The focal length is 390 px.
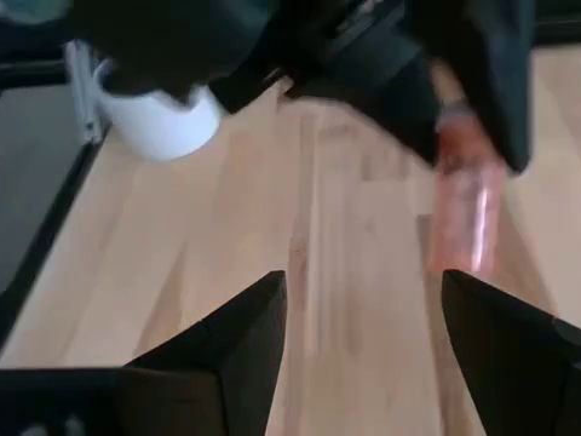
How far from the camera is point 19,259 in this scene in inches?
14.31

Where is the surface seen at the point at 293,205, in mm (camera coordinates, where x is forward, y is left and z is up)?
(342, -4, 11)

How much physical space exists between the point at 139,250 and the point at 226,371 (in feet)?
1.003

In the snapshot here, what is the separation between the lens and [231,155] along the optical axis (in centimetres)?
39.1

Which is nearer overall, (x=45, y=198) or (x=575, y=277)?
(x=575, y=277)

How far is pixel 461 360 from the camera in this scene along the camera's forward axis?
8.9 centimetres

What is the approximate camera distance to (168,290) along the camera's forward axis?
31.8 cm

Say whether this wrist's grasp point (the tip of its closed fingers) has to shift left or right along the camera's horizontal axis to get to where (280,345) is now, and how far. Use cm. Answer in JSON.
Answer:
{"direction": "left", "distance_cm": 2.5}

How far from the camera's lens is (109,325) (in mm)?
310

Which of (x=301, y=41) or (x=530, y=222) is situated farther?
(x=530, y=222)

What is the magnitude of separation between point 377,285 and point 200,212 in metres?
0.168

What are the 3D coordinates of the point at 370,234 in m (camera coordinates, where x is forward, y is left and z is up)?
(0.311, -0.065, -0.013)

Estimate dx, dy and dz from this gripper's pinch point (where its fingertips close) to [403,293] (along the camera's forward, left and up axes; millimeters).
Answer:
(171, -60, -37)

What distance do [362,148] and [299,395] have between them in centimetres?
22.1

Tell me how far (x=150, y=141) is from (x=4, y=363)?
209 millimetres

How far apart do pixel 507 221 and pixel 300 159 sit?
18.8cm

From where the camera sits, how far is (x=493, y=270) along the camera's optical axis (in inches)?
10.79

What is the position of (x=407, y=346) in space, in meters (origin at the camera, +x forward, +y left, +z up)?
(0.257, -0.079, -0.087)

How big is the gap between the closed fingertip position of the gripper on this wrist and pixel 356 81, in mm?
85

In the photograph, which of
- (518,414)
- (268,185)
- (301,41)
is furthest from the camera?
(268,185)

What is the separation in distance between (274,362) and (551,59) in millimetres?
455

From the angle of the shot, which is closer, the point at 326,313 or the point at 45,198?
the point at 326,313

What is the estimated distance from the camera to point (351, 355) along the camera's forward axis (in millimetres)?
262

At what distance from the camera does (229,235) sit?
13.24 inches

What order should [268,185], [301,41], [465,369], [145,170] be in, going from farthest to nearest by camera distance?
[145,170] → [268,185] → [301,41] → [465,369]

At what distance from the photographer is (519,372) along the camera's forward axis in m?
0.065

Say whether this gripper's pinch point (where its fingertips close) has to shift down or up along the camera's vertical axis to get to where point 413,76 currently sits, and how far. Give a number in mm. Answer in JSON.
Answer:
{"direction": "up", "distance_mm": 75}
